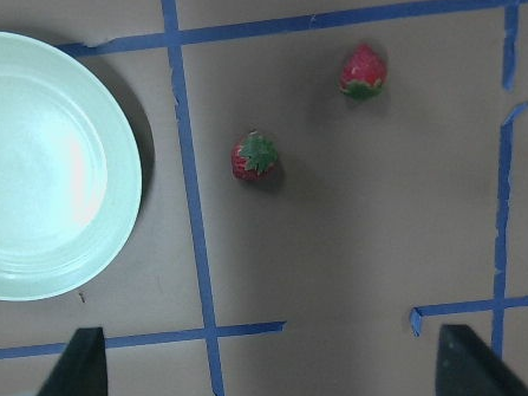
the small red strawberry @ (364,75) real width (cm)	3
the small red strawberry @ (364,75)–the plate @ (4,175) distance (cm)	27
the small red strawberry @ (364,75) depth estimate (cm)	37
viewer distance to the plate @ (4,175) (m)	0.41
